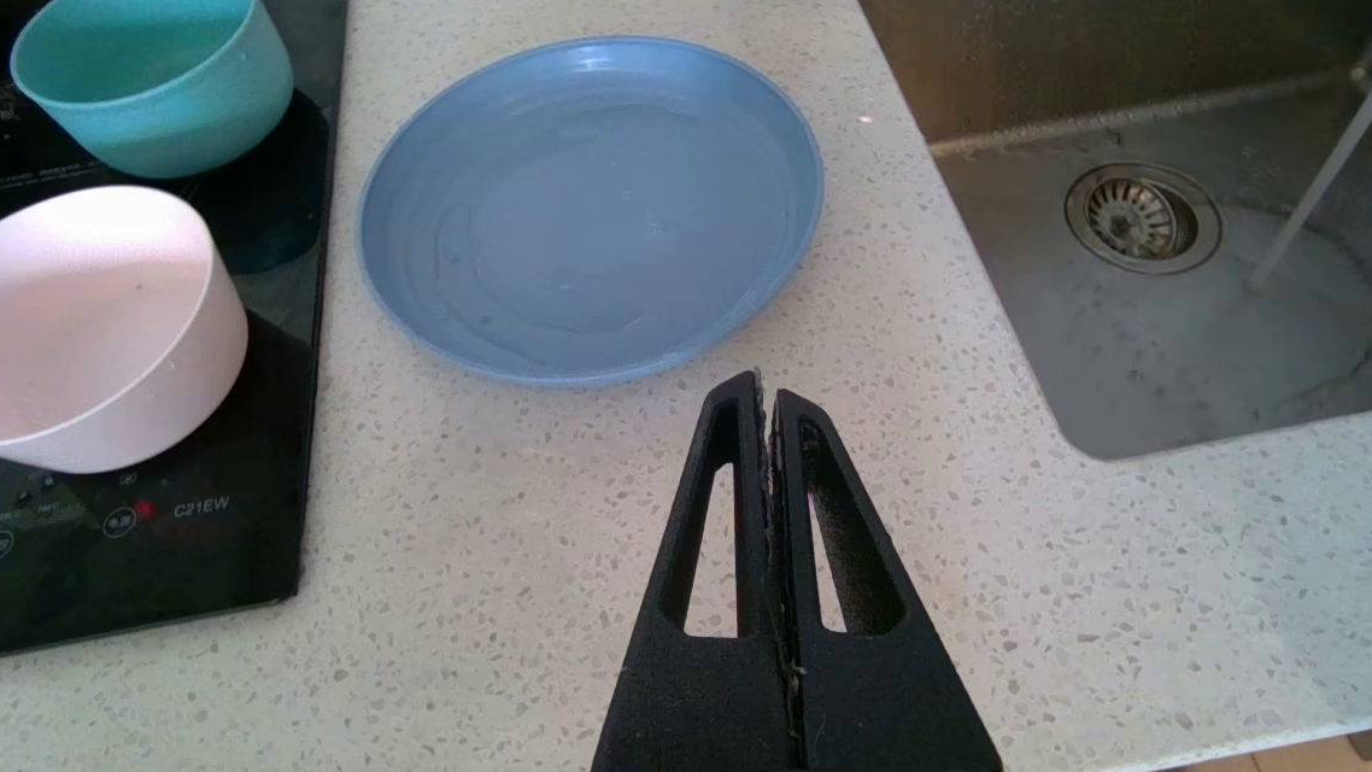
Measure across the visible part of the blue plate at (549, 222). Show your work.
Actual span: about 19.8 cm
Edges: (363, 269), (817, 155)
Apparent span = sqrt((817 - 363)^2 + (269 - 155)^2) = 468 px
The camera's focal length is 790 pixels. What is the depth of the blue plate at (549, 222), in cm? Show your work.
Distance = focal length * actual span / apparent span = 790 * 19.8 / 468 = 33.4 cm
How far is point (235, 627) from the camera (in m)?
0.277
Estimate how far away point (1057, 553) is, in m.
0.270
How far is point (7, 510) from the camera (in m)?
0.297
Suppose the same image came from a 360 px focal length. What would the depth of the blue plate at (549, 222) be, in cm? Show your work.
Distance = focal length * actual span / apparent span = 360 * 19.8 / 468 = 15.2 cm
